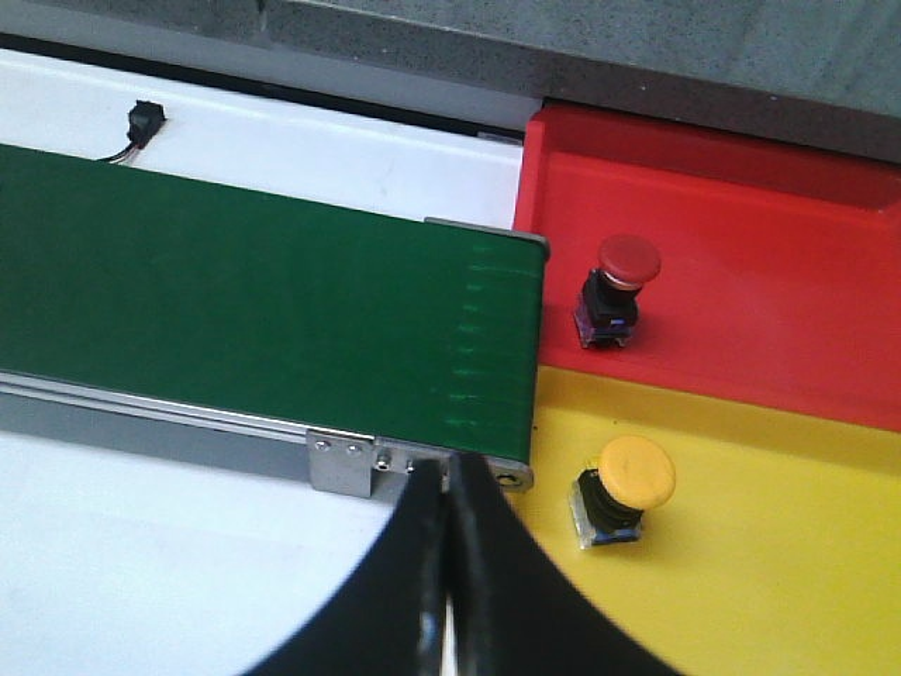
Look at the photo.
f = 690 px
**Question:** What planar move lines the claw up with the yellow tray at pixel 765,571, no forward motion in centimeters?
**Answer:** 17.2 to the right; 19.4 down

**Question:** Robot self-check: advance 38 cm in gripper direction; still short of the yellow button at pixel 637,471? (Y/N)
**Answer:** N

**Question:** how far ahead of the gripper tips is the red button at pixel 627,257 along its axis
Answer in centimeters.
**Answer:** 30.1

**Question:** What is the separation between the fingertips and the red tray at pixel 770,309 in centimeters?
**Answer:** 44.9

**Question:** How far forward of the tool tip is the yellow tray at pixel 765,571, along the tool axis in centimeters?
**Answer:** 21.7

**Question:** Is the yellow button at pixel 637,471 leftward or rightward of the gripper?
**Answer:** right

**Question:** Compute the lateral displacement of the red button at pixel 627,257 from the center of the fingertips. Answer in centimeters.
**Answer:** 10.2 to the right

